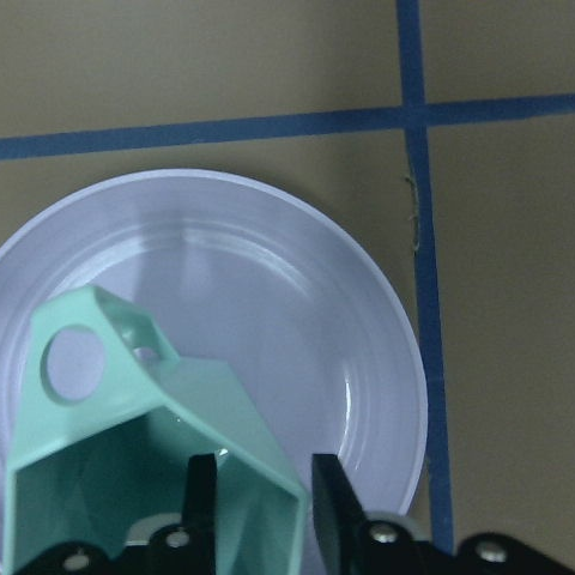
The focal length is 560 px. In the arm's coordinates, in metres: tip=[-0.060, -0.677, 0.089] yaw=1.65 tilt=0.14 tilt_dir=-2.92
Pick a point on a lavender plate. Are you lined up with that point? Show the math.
Lavender plate: at (315, 289)
Spot straight below the gripper: (263, 481)
Gap right in the image ≈ 0.028 m
Gap up in the image ≈ 0.058 m
Image right, in the arm's axes = (cos(yaw), sin(yaw)) = (cos(1.65), sin(1.65)) = (-0.079, 0.997)
Image up, in the arm's axes = (-sin(yaw), cos(yaw)) = (-0.997, -0.079)
Move = gap right · image right + gap up · image up = 0.028 · (-0.079, 0.997) + 0.058 · (-0.997, -0.079) = (-0.060, 0.023) m
Target = tip + move = (-0.060, -0.677) + (-0.060, 0.023) = (-0.120, -0.654) m
Distance to move = √((-0.060)² + 0.023²) = 0.064 m
Lined up (within 0.02 m)? 0.064 ≥ 0.02, so no
